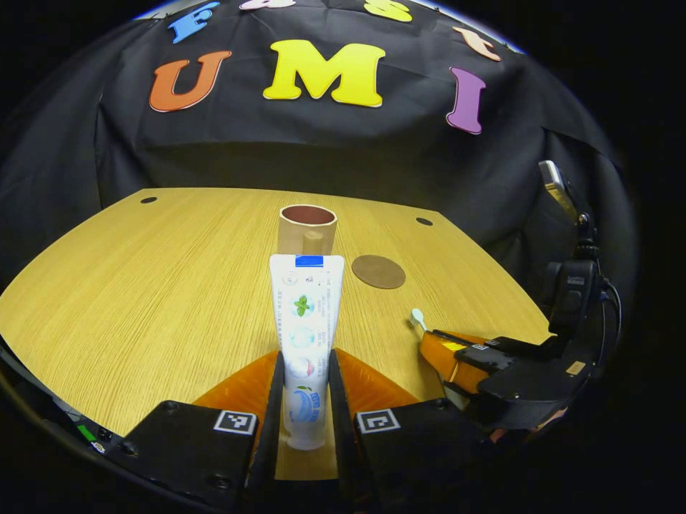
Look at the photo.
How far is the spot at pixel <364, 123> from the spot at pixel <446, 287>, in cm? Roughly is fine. 54 cm
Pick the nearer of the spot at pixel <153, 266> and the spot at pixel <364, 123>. The spot at pixel <153, 266>
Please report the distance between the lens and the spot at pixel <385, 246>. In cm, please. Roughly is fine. 44 cm
